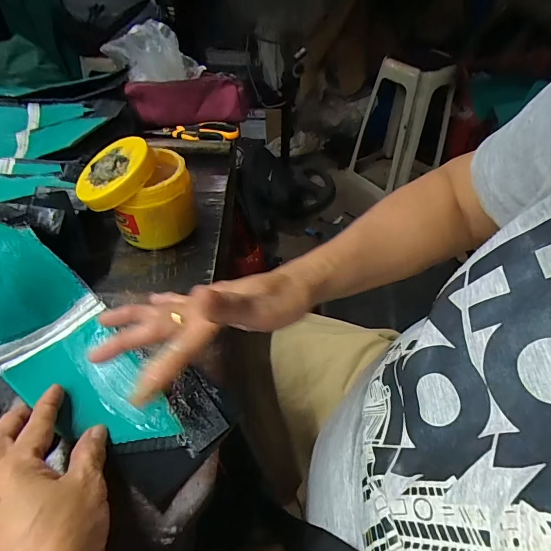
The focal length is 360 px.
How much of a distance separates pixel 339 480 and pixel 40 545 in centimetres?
20.7

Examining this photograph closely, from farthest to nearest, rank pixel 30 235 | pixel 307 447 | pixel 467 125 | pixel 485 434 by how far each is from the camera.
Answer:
pixel 467 125 → pixel 307 447 → pixel 30 235 → pixel 485 434

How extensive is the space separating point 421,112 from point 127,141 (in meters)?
1.315

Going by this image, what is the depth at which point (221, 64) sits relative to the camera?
2.247 metres

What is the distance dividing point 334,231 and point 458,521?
58.01 inches

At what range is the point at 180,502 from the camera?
244 mm

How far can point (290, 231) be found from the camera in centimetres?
153.3

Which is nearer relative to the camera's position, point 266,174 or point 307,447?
point 307,447

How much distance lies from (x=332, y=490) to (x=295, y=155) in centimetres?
185.2

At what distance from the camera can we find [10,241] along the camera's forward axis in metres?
0.334

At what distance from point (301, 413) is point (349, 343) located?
0.338ft

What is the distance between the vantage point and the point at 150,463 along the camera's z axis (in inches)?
10.17

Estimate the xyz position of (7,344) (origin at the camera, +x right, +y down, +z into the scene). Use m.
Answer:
(-0.223, 0.057, 0.303)

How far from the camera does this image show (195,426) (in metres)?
0.273

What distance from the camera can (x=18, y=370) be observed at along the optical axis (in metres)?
0.295

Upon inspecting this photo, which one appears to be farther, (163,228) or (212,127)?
(212,127)

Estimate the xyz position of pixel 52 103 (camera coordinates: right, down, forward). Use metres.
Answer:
(-0.386, -0.298, 0.632)

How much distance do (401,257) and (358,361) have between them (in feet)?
0.539

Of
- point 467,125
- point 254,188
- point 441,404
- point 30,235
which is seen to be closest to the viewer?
point 441,404

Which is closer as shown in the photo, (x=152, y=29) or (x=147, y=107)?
(x=152, y=29)

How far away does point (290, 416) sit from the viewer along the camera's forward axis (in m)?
0.429

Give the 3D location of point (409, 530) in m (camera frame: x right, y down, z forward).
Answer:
(0.062, 0.118, 0.168)

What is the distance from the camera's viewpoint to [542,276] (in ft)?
0.571
